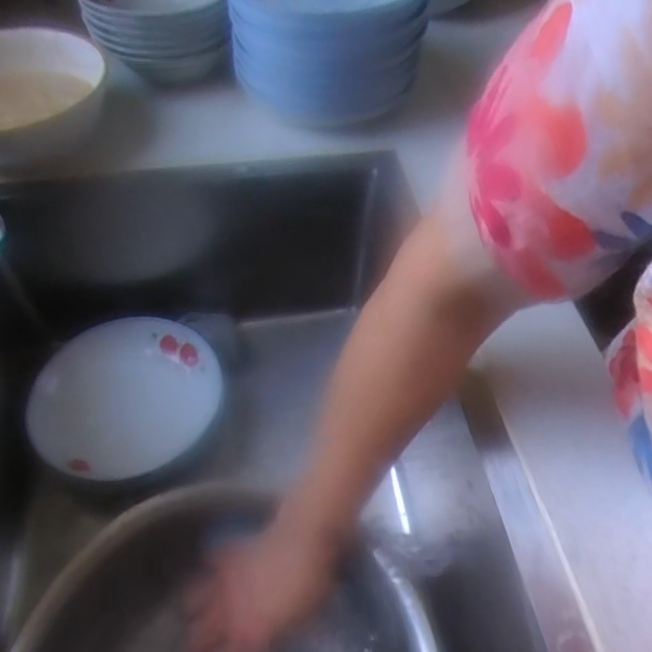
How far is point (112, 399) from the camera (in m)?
0.528
